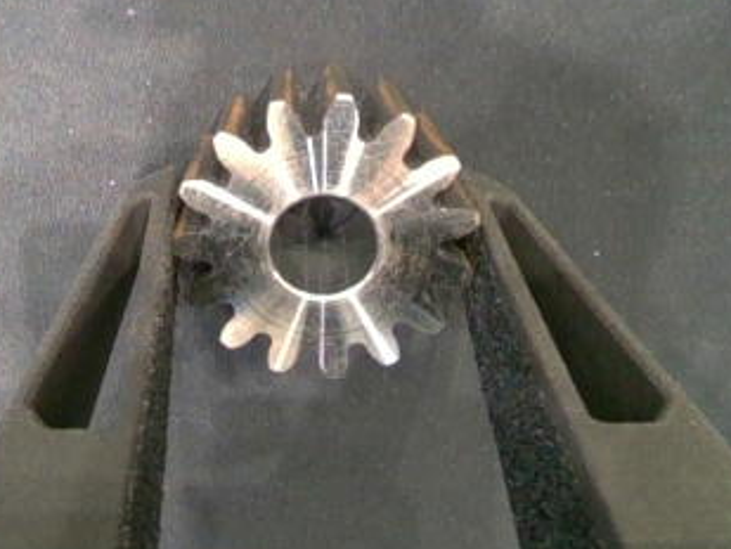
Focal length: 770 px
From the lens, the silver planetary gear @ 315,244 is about 12 centimetres away.
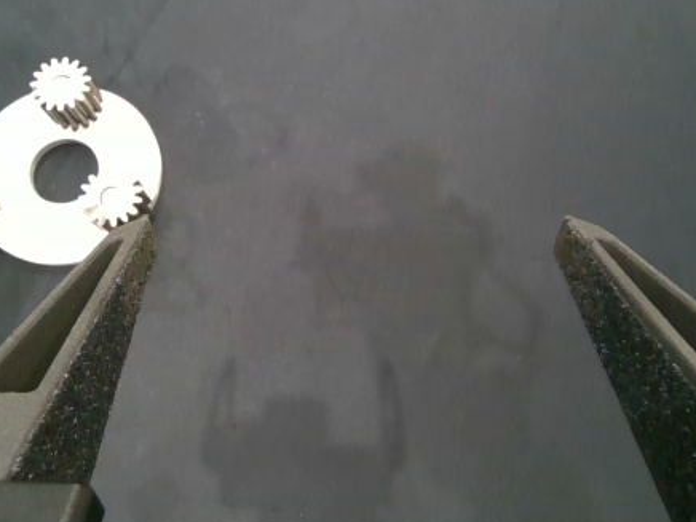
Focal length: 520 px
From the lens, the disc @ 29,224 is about 35 centimetres away.
